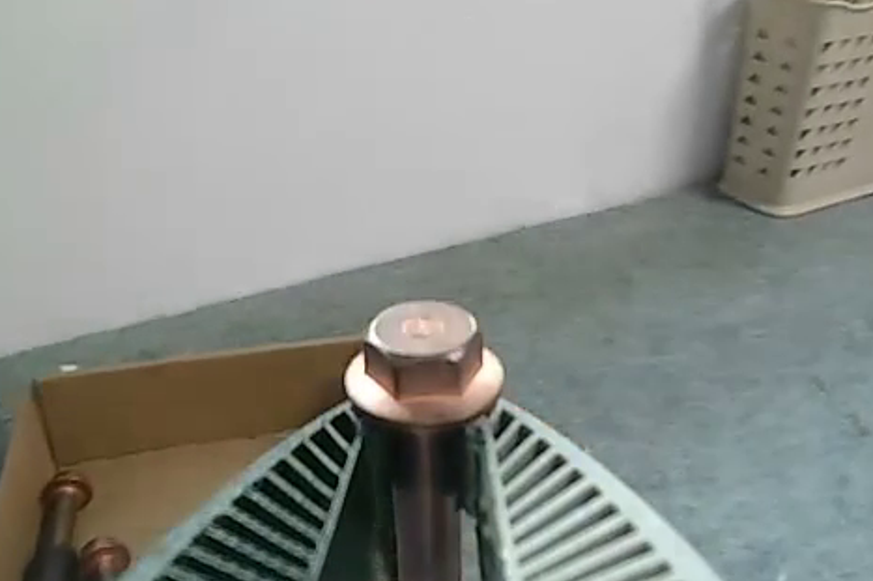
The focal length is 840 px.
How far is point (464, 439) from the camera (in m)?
0.113
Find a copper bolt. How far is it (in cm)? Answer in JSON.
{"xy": [427, 533], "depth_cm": 12.1}
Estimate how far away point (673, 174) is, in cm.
66.2
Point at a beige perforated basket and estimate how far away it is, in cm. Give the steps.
Position in the image: (838, 71)
Endpoints: (819, 209), (851, 4)
Size in pixels = sqrt((851 - 819)^2 + (209 - 4)^2) = 207 px
True size: about 15.6 cm
Depth = focal length * true size / size in pixels = 840 * 15.6 / 207 = 63.3 cm
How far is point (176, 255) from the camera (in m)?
0.495
